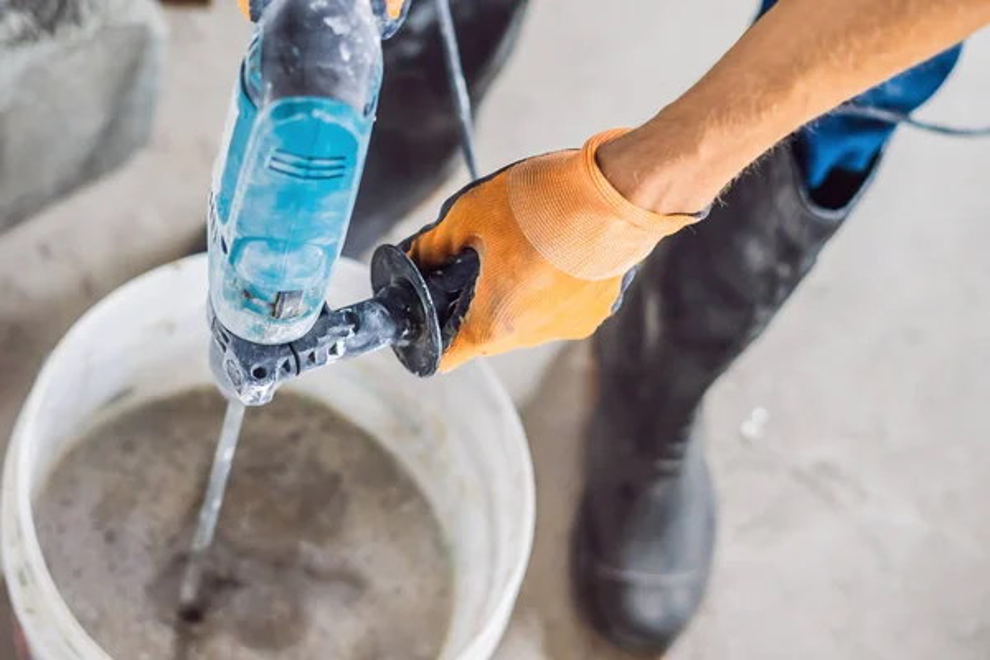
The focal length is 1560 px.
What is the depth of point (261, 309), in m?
0.704
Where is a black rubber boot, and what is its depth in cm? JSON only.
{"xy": [667, 393], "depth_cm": 106.8}
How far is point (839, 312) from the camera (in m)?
1.328
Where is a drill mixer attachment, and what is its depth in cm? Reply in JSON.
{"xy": [355, 329], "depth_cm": 76.2}
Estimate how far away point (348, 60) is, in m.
0.636
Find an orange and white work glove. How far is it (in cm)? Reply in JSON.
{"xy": [538, 253], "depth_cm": 78.7}
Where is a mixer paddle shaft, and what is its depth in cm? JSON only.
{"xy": [212, 505], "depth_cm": 95.3}
